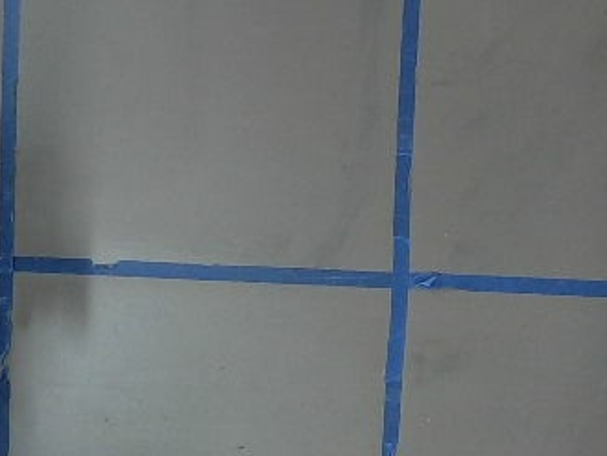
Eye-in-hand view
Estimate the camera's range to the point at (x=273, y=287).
about 52.7 centimetres
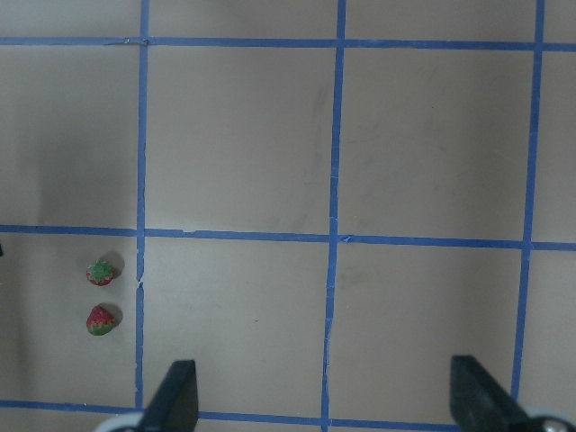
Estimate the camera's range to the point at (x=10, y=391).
about 55.4 centimetres
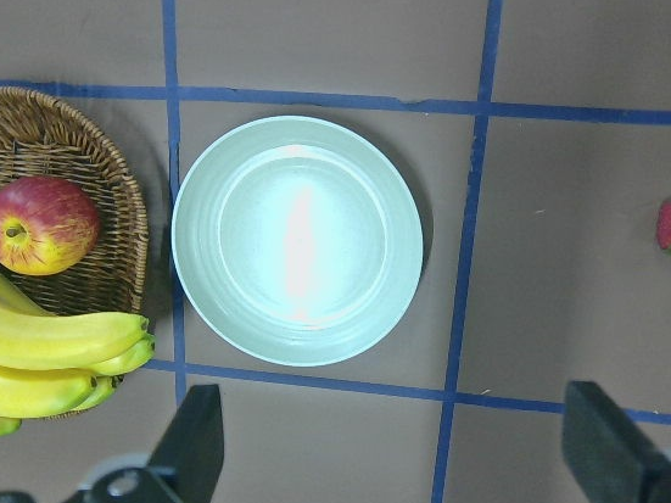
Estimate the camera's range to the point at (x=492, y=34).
about 40.1 centimetres
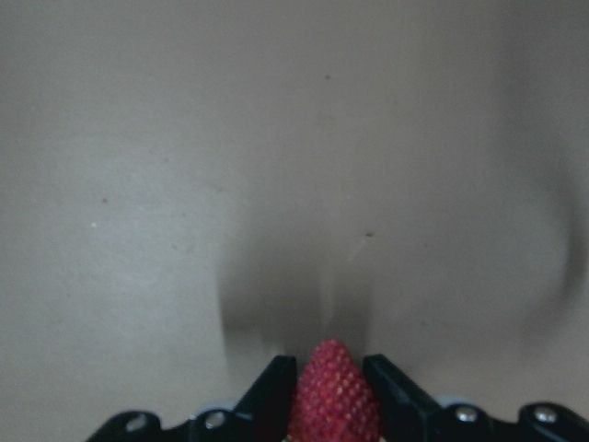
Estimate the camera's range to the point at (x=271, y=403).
about 12.0 centimetres
